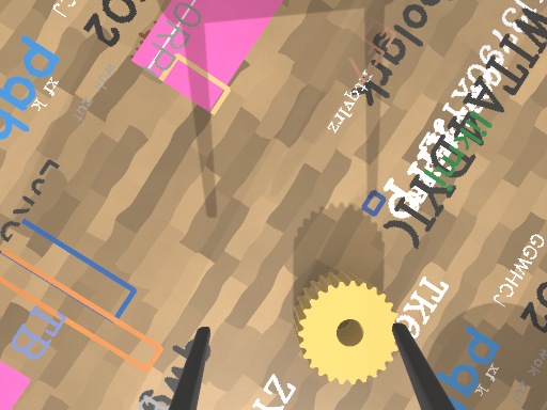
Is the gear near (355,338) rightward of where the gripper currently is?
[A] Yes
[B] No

A

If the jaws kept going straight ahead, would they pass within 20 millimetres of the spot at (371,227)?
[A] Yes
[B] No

B

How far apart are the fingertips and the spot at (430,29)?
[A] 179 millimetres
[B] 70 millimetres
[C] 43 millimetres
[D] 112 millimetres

A

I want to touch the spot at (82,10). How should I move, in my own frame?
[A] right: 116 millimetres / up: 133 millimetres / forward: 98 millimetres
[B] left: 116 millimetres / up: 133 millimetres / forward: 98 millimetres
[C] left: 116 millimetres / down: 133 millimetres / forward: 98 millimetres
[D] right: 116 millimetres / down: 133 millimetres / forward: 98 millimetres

B

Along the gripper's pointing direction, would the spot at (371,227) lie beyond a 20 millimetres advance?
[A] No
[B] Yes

B

